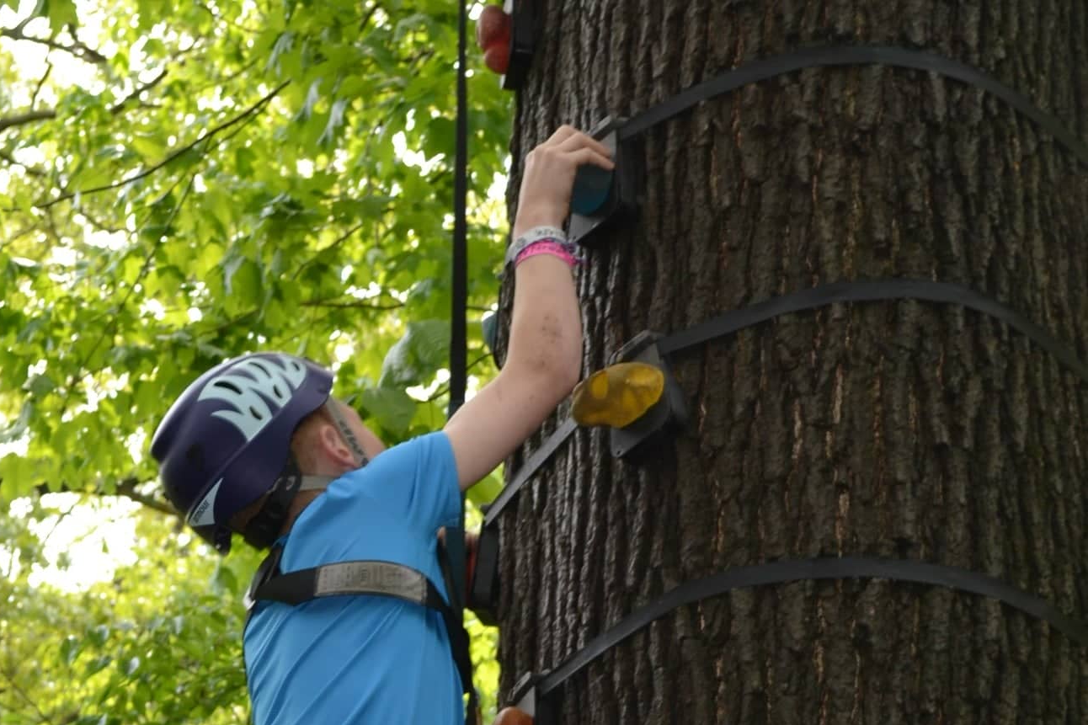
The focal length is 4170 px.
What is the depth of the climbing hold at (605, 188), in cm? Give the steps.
Edge pixels: (621, 119), (579, 244)
Real span ≈ 18.1 cm
Span in pixels = √((621 - 579)² + (244 - 119)²) = 132 px
Depth = focal length · real span / span in pixels = 4170 · 18.1 / 132 = 571.8 cm
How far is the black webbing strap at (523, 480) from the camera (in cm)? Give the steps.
Edge pixels: (574, 419), (480, 527)
Real span ≈ 21.1 cm
Span in pixels = √((574 - 480)² + (527 - 419)²) = 143 px
Depth = focal length · real span / span in pixels = 4170 · 21.1 / 143 = 615.3 cm
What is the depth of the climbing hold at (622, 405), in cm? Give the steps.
Edge pixels: (571, 416), (660, 340)
Real span ≈ 15.2 cm
Span in pixels = √((660 - 571)² + (416 - 340)²) = 117 px
Depth = focal length · real span / span in pixels = 4170 · 15.2 / 117 = 541.7 cm
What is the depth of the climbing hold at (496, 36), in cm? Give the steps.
Edge pixels: (494, 4), (494, 73)
Real span ≈ 10.7 cm
Span in pixels = 73 - 4 = 69 px
Depth = focal length · real span / span in pixels = 4170 · 10.7 / 69 = 646.7 cm
